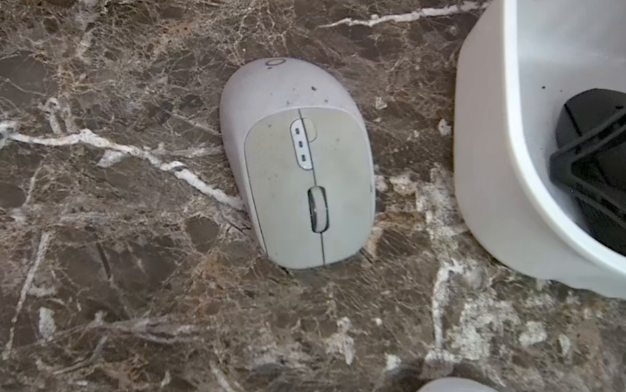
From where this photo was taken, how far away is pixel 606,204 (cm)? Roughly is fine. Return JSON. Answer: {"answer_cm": 25}
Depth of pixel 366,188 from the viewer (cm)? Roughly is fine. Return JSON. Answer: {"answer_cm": 21}
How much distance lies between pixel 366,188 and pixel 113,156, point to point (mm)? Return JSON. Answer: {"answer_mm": 125}
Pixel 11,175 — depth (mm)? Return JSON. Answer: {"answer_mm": 197}
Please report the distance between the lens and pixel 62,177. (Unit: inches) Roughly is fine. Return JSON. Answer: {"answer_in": 8}
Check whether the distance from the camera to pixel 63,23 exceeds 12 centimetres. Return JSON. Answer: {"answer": true}
